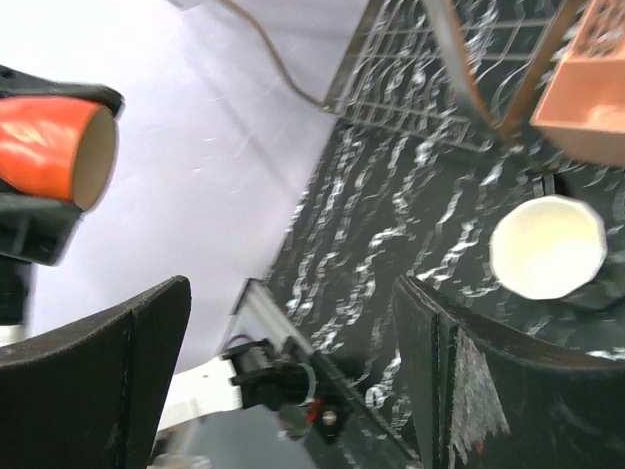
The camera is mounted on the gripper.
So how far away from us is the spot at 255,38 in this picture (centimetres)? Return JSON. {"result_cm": 69.5}
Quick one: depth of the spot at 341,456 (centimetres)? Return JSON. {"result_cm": 54.8}
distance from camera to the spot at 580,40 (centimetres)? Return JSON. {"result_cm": 35.9}
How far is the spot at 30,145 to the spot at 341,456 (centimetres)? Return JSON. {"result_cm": 53.3}
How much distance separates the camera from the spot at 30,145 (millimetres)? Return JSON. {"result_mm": 201}
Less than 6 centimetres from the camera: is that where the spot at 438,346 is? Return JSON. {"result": false}
